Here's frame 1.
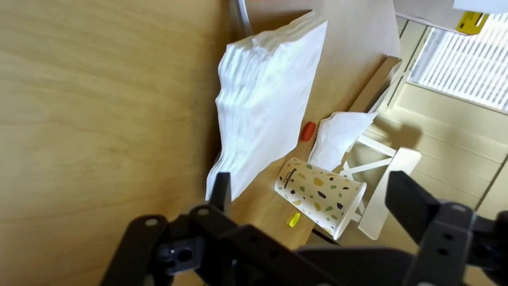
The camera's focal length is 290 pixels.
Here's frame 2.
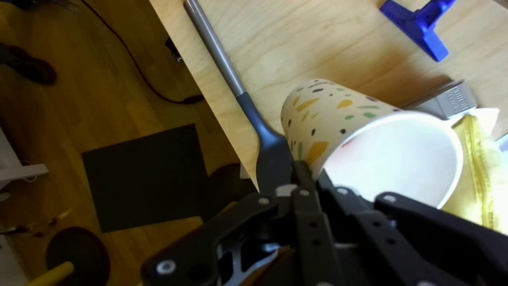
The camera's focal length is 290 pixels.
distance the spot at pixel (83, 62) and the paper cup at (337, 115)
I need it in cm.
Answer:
146.6 centimeters
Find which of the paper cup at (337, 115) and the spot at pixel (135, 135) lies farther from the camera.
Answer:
the spot at pixel (135, 135)
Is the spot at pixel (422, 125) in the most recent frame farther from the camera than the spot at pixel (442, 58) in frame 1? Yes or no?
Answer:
no
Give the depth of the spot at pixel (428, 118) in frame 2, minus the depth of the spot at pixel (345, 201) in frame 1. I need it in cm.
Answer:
-21.6 centimeters
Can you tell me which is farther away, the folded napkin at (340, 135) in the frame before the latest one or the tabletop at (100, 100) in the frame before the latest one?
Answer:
the folded napkin
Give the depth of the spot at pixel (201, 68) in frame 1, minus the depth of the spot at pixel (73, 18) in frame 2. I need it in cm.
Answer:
-110.6 centimeters
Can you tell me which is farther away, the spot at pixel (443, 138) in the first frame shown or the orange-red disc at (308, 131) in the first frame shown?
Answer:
the spot at pixel (443, 138) in the first frame shown
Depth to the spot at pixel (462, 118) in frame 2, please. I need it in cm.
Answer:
32.0 centimeters
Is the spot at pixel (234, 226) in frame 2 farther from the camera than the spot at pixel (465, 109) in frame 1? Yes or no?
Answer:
no
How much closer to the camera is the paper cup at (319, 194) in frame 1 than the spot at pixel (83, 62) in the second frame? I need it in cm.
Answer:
93.2 centimeters
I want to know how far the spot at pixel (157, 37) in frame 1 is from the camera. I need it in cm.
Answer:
16.2 centimeters
